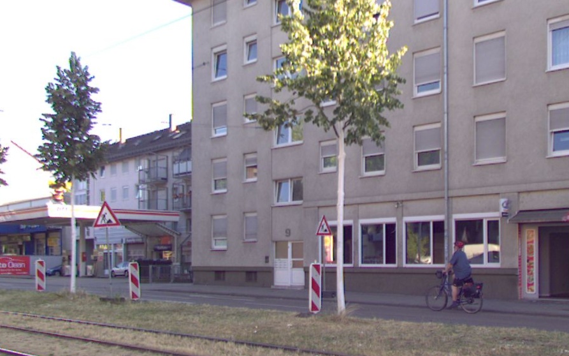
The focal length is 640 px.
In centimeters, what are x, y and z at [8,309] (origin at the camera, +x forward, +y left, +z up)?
(1880, 799, -372)

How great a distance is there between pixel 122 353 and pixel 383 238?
16.1 meters

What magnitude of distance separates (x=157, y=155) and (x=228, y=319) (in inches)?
1974

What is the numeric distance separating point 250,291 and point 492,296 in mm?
13172

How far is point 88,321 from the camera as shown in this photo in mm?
14765

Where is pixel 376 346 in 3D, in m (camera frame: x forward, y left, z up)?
(9.63, -1.43, -2.54)

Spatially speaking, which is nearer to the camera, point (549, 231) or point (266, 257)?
point (549, 231)

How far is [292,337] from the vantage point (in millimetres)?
10813

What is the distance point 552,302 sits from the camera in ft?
64.5

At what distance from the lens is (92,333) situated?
12.1m

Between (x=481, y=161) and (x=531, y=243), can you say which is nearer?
(x=531, y=243)

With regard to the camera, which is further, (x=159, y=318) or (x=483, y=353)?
(x=159, y=318)

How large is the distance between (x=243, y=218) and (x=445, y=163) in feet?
36.0

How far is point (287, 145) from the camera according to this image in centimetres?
2856

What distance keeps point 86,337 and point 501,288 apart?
46.7 ft

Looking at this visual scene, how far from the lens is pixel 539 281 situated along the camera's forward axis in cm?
2009

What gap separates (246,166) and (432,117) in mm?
10137

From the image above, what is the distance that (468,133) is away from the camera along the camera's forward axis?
2213cm

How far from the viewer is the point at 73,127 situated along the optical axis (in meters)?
20.8

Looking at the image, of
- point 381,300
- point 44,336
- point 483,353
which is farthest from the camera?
point 381,300

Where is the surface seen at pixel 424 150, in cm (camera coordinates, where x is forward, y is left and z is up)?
(2347, -523, 100)

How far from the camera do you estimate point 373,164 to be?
2763 centimetres

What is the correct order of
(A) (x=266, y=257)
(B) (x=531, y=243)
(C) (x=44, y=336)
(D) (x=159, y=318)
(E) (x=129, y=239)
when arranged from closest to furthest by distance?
1. (C) (x=44, y=336)
2. (D) (x=159, y=318)
3. (B) (x=531, y=243)
4. (A) (x=266, y=257)
5. (E) (x=129, y=239)
